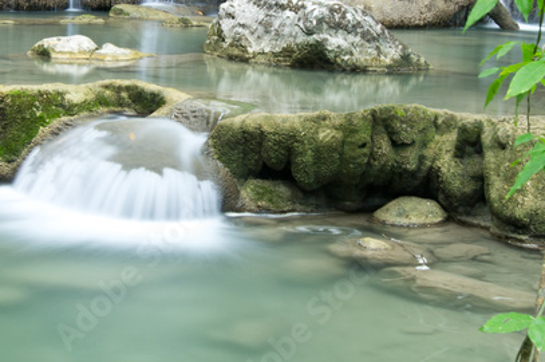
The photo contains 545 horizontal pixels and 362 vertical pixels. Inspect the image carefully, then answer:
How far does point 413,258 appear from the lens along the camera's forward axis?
4567mm

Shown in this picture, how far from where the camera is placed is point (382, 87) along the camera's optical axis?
694cm

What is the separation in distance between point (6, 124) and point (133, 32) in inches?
184

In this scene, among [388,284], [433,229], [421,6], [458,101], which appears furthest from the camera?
[421,6]

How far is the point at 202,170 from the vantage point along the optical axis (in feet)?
16.8

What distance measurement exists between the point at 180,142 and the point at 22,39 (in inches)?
169

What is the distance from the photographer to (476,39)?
1121 cm

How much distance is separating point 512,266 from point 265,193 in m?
1.41

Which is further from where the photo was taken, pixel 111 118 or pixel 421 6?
pixel 421 6

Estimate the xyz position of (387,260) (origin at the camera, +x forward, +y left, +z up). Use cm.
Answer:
(450, -56, -38)

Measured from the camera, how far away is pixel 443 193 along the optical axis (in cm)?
518

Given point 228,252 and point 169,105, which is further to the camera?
point 169,105

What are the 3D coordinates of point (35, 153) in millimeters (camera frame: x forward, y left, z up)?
(5339, 1437, 165)

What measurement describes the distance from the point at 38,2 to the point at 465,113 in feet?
28.3

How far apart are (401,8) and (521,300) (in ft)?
27.4

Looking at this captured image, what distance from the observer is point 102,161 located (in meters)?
5.12

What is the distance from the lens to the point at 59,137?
5.40 meters

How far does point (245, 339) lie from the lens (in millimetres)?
3740

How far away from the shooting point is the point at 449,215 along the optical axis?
5.21 meters

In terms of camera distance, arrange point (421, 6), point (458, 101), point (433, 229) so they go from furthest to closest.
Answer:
1. point (421, 6)
2. point (458, 101)
3. point (433, 229)

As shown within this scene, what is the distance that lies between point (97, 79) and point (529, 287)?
3464 millimetres

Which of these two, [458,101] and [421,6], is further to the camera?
[421,6]

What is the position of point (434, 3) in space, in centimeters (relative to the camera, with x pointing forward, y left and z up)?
(1222, -220, 242)
